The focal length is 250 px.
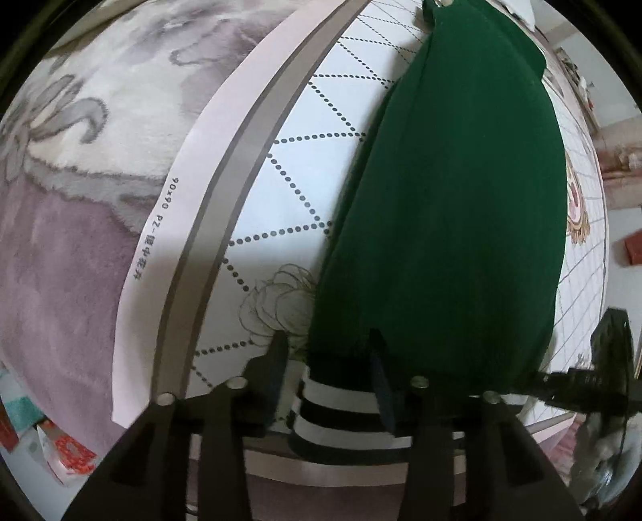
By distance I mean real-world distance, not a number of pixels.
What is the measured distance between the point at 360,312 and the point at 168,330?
101 mm

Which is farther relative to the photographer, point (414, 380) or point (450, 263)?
point (450, 263)

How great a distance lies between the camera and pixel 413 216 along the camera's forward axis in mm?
121

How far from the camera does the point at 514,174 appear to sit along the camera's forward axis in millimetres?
122

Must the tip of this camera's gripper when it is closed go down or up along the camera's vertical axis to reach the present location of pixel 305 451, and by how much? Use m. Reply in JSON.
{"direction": "down", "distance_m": 0.050}

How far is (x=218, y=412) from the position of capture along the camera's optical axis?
6.1 centimetres

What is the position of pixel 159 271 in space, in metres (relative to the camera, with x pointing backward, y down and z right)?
(-0.110, 0.000, -0.086)

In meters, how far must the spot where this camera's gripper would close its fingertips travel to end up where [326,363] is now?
0.019

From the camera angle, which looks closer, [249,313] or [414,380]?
[414,380]

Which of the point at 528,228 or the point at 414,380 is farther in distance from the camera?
the point at 528,228

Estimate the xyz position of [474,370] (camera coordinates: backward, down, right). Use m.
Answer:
(-0.119, 0.059, 0.092)

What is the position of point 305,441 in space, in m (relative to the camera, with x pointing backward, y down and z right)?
(-0.094, 0.078, -0.008)

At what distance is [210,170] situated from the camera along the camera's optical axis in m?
0.116

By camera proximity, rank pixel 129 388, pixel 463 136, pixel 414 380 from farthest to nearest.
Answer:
pixel 463 136
pixel 129 388
pixel 414 380

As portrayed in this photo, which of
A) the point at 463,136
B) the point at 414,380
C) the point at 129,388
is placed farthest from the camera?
the point at 463,136

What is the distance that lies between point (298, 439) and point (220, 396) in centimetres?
5.2

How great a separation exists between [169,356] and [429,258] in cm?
14.8

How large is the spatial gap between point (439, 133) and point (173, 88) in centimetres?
17.6

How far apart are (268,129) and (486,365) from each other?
7.51 inches

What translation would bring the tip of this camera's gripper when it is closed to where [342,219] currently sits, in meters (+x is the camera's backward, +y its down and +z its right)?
(-0.001, -0.063, 0.011)

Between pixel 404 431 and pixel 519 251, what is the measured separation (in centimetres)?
12.7

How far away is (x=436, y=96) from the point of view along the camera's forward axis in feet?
0.393

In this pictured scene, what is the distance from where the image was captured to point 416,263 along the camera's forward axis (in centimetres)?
11.9

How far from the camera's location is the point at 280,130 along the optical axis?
12.4 cm

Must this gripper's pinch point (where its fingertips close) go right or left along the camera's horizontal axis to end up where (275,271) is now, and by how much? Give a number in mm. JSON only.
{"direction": "left", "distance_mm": 24}

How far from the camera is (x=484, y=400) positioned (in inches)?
2.54

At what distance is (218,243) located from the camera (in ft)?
0.386
